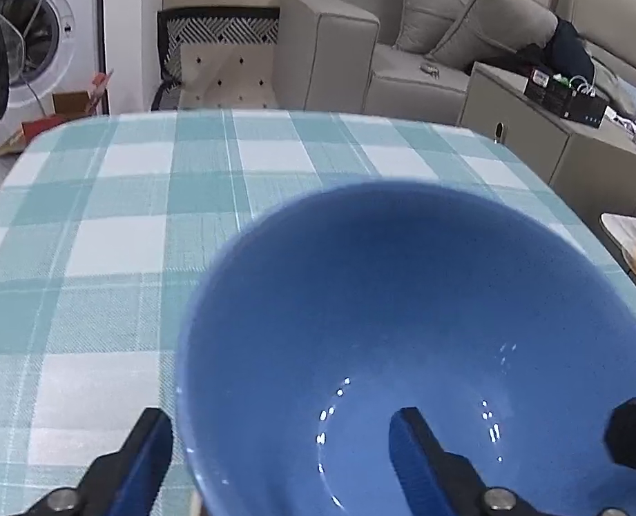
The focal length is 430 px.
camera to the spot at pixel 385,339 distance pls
Somewhere near 18 centimeters.
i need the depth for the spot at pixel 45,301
I'd say 25 centimeters.
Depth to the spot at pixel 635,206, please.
The camera is 87 centimeters from the spot at pixel 635,206.
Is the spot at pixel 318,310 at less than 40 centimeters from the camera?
Yes
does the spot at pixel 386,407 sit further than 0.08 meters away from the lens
Yes
